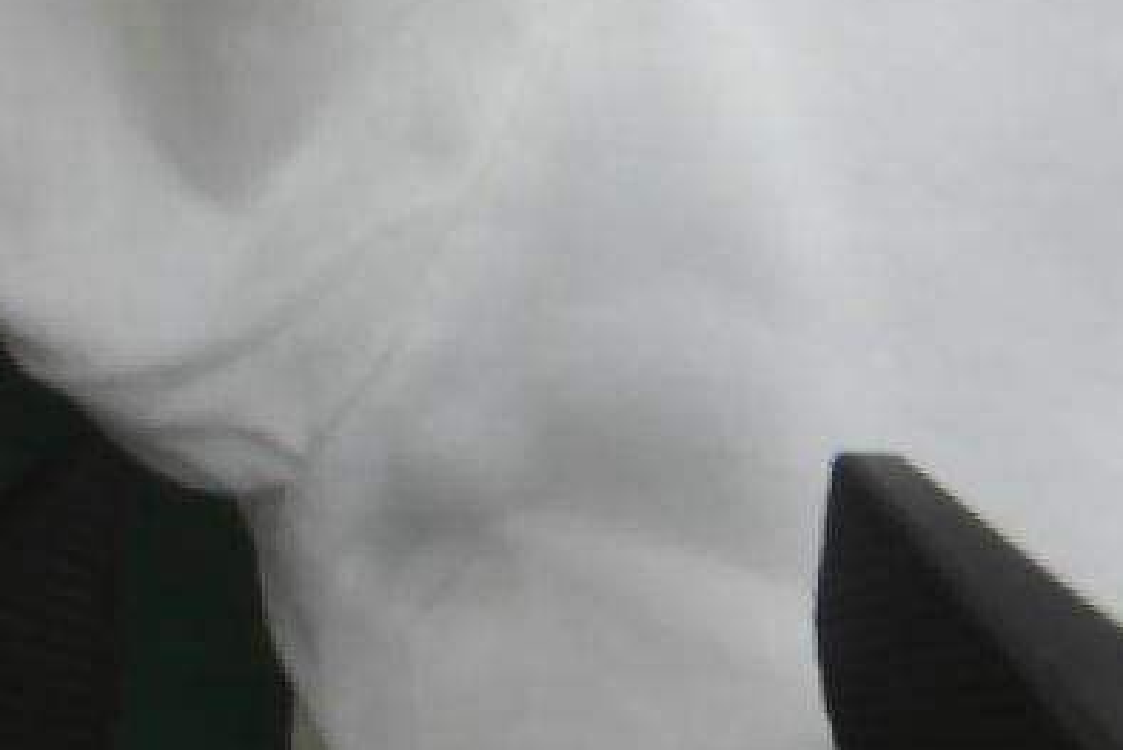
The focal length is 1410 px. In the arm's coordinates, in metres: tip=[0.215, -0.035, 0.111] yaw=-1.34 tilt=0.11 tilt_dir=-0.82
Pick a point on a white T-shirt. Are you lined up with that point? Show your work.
White T-shirt: at (531, 55)
Spot straight below the gripper: (452, 387)
Error right in the picture ≈ 0.008 m
Error up in the picture ≈ 0.035 m
Picture right, in the arm's axes = (cos(yaw), sin(yaw)) = (cos(-1.34), sin(-1.34)) = (0.229, -0.973)
Picture up, in the arm's axes = (-sin(yaw), cos(yaw)) = (0.973, 0.229)
Move = error right × picture right + error up × picture up = 0.008 × (0.229, -0.973) + 0.035 × (0.973, 0.229) = (0.036, 0.000) m
Goal = tip + move = (0.215, -0.035) + (0.036, 0.000) = (0.251, -0.035) m
Length of the move = √(0.036² + 0.000²) = 0.036 m
Lined up (within 0.02 m)? 0.036 ≥ 0.02, so no
